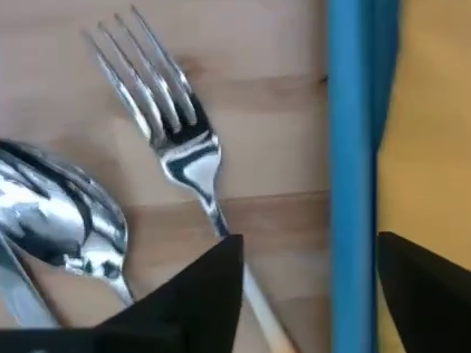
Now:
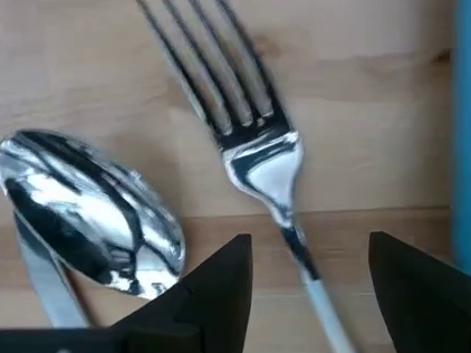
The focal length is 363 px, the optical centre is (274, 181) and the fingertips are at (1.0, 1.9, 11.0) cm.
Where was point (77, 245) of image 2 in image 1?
[35, 235]
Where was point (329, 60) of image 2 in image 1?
[241, 80]
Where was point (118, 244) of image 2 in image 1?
[72, 232]
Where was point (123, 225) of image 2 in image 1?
[77, 216]
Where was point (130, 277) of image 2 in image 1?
[81, 258]
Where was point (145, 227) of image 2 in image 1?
[95, 217]
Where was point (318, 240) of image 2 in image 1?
[235, 221]
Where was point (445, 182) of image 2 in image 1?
[326, 174]
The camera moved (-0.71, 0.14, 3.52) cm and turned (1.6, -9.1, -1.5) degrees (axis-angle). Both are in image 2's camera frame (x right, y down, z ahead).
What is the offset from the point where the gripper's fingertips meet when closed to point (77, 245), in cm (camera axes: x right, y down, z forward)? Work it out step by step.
Match in image 1: (35, 235)
Lens distortion: small, but the parallax is too slight for a reliable depth
Depth ≈ 12.6 cm
Right of the camera = (x − centre x) × depth / focal length = (77 − 274) × 12.6 / 363 = -6.8 cm
Down from the camera = (y − centre y) × depth / focal length = (245 − 181) × 12.6 / 363 = 2.2 cm
Offset = (right, down, depth) − fingertips = (-6.8, 2.2, 12.6) − (1.0, 1.9, 11.0) = (-7.8, 0.3, 1.6) cm
Between the fingers? no
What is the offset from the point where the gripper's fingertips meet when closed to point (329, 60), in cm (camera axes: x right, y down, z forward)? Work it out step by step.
Match in image 1: (241, 80)
Lens distortion: small
Without the rotation = (241, 80) rotated by (-1.6, 9.1, 1.5) degrees = (301, 91)
Shift in y = 91 − 60 = 31 px
Pixels from centre = 91 − 181 = -90 px
Depth = (focal length × move down − pixels from centre × move ahead) / shift = (363 × 0.14 − (-90) × 3.52) / 31 = (50.82 − (-316.8)) / 31 = 367.62 / 31 = 11.9 cm
Right of the camera = (x − centre x) × depth / focal length = (329 − 274) × 11.9 / 363 = 1.8 cm
Down from the camera = (y − centre y) × depth / focal length = (60 − 181) × 11.9 / 363 = -4.0 cm
Offset = (right, down, depth) − fingertips = (1.8, -4.0, 11.9) − (1.0, 1.9, 11.0) = (0.8, -5.9, 0.9) cm
Between the fingers? no
